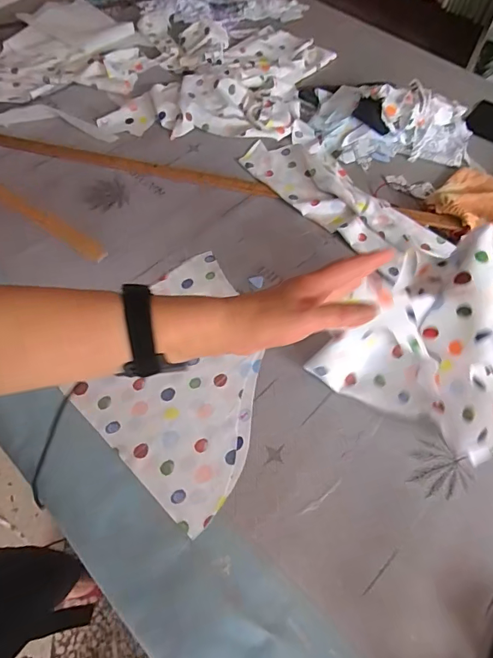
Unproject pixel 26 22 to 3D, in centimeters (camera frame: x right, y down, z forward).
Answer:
(-55.3, -76.9, 110.5)

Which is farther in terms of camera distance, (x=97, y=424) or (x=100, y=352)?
(x=97, y=424)

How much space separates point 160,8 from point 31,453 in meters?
1.21

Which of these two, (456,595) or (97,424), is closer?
(456,595)

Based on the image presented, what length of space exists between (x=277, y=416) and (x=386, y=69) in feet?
3.82

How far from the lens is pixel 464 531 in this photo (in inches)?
19.42

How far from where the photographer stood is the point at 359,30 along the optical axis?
1286mm

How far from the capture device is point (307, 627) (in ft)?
1.45

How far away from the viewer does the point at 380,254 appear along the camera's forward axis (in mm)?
403

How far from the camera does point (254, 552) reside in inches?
18.72

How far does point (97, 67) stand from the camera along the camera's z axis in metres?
0.96

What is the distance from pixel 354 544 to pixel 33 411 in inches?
16.15

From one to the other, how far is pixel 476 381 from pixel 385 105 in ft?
2.00

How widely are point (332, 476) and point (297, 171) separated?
56.2cm

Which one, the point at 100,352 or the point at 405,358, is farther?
the point at 405,358

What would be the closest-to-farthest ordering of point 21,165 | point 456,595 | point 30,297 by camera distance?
point 30,297
point 456,595
point 21,165

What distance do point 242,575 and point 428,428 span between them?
0.29 m

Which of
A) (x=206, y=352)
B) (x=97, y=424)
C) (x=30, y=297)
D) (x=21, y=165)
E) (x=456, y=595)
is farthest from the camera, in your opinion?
(x=21, y=165)

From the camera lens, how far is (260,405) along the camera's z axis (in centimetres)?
57.1

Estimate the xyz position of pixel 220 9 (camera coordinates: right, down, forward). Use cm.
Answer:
(-7.0, -85.6, 118.9)

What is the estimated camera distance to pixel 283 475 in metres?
0.52

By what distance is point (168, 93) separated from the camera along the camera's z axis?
0.92 m

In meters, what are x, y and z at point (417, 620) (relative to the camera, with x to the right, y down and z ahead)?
(0.178, 0.304, 0.450)
